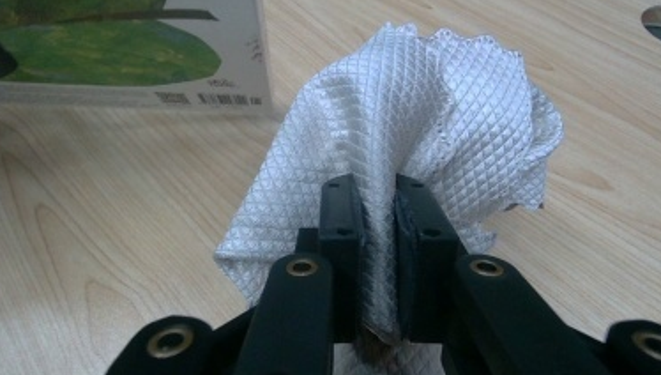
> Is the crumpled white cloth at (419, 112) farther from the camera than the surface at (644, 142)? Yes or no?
no
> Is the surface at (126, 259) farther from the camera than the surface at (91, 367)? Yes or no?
yes
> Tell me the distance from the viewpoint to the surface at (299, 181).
10.7 cm
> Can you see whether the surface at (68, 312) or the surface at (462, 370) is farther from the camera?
the surface at (68, 312)
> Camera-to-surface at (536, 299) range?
6.0 cm
